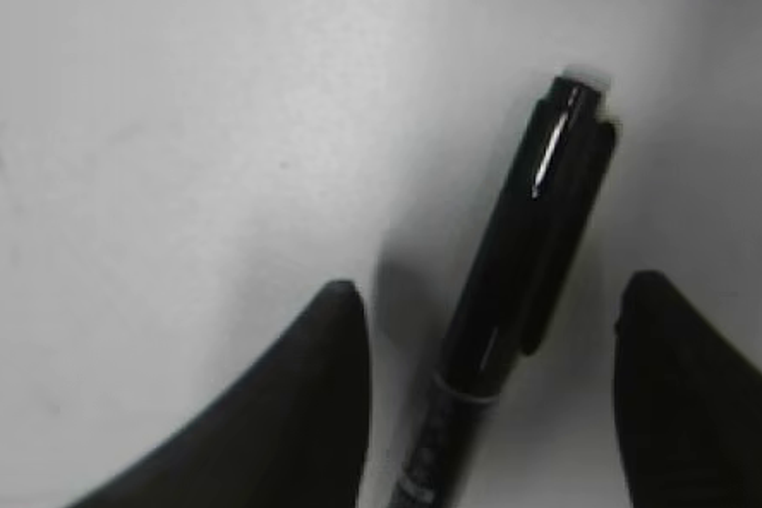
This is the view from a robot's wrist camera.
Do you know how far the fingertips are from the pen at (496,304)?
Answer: 0.007 metres
